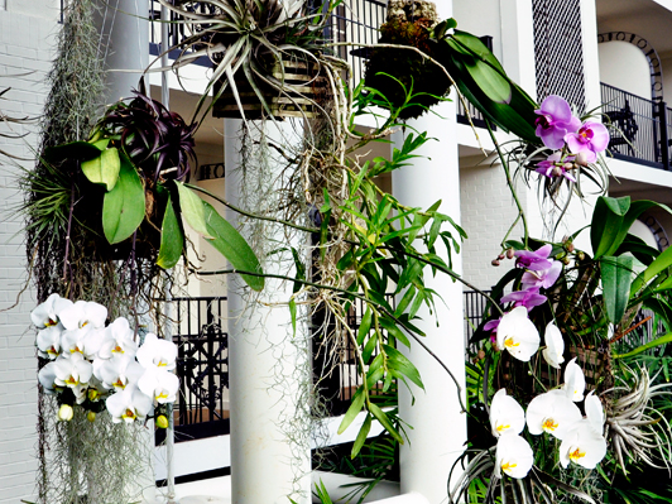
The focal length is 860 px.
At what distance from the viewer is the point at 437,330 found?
7.98 ft

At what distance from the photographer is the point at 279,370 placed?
1944 mm

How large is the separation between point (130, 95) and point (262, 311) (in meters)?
0.77

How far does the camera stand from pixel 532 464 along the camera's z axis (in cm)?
134

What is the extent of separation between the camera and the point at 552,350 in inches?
53.4

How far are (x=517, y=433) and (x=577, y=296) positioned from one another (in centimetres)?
26

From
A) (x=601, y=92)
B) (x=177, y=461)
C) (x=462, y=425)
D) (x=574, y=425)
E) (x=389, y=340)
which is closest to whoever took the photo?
(x=574, y=425)

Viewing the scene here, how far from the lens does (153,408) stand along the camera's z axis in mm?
1428

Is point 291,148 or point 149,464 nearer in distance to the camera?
point 291,148

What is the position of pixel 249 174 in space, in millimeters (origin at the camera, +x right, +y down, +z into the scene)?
(-174, -155, 1713)

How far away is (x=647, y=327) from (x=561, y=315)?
14.1 ft

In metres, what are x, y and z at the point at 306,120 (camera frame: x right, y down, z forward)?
(-0.05, -0.22, 1.45)

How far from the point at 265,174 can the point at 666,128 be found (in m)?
9.96

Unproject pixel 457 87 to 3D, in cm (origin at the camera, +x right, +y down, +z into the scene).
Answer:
(22, -30, 155)

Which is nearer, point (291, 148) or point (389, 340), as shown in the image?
point (291, 148)

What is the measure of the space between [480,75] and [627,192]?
31.2 feet

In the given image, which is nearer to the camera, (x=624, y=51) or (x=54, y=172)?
(x=54, y=172)

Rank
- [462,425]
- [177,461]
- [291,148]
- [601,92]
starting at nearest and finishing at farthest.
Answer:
1. [291,148]
2. [462,425]
3. [177,461]
4. [601,92]

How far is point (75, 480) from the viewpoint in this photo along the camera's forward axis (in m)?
1.52

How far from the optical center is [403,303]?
199cm

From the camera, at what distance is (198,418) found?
580 centimetres

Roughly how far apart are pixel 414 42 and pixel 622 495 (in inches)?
84.5

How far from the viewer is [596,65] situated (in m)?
8.75
